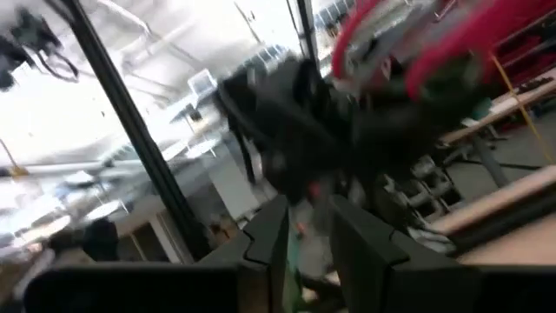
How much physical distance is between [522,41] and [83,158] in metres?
5.760

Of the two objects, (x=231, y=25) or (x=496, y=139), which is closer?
(x=231, y=25)

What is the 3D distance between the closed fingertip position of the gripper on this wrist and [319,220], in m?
0.074

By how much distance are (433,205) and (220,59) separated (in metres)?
3.020

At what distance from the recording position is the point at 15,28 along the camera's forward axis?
79.42 inches

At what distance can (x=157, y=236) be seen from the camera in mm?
4532

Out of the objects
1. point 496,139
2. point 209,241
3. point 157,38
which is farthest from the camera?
point 496,139

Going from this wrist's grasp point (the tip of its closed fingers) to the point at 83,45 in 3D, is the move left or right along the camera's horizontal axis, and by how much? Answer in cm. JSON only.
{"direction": "left", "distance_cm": 43.3}

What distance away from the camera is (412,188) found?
2.006 meters

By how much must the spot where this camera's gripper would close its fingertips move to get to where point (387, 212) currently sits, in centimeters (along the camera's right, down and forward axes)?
(19.2, 8.3, 41.5)

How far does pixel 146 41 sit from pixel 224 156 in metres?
2.266

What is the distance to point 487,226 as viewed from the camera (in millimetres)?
505

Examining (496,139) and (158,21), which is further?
(496,139)

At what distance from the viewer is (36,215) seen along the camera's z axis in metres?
3.578

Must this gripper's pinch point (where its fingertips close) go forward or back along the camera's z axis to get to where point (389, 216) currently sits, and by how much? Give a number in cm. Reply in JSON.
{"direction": "forward", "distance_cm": 41.3}

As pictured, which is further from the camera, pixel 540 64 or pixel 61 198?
pixel 61 198

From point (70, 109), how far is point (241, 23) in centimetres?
209.7

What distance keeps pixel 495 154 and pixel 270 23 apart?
10.253ft

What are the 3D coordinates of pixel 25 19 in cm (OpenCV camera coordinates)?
(-182.3, -99.4, 201.0)

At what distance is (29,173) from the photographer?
10.208 feet

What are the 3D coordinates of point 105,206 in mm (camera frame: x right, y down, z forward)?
(-2586, 721, 4159)

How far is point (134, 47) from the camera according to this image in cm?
283.5

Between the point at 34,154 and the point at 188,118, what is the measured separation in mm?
1902

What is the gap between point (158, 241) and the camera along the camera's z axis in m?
4.540

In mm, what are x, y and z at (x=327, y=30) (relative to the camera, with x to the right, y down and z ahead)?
(663, -1732, 3822)

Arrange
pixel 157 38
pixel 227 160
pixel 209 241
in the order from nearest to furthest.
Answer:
1. pixel 209 241
2. pixel 157 38
3. pixel 227 160

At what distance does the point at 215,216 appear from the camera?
466.6 centimetres
